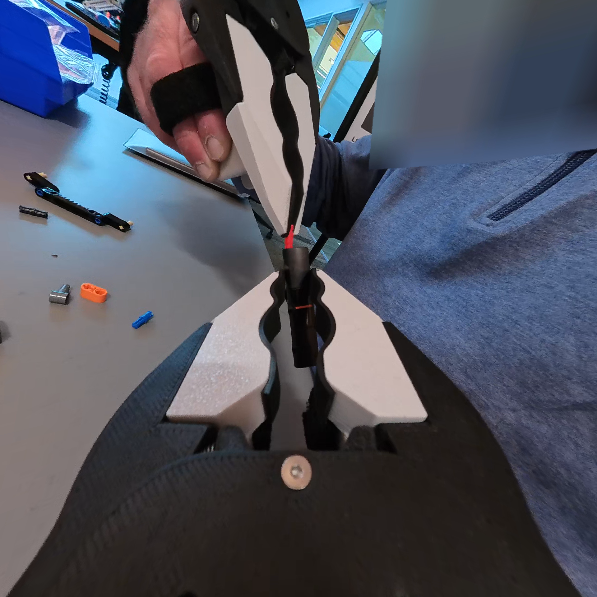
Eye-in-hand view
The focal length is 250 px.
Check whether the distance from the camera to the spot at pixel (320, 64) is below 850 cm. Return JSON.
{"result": true}
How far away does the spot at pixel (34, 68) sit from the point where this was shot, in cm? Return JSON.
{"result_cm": 29.2}
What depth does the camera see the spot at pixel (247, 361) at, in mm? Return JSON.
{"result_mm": 78}
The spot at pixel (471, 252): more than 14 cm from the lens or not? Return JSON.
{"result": true}
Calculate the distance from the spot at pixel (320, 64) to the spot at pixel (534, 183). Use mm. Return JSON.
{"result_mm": 5665}
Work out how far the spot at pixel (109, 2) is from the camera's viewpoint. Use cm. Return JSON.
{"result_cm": 135.5}
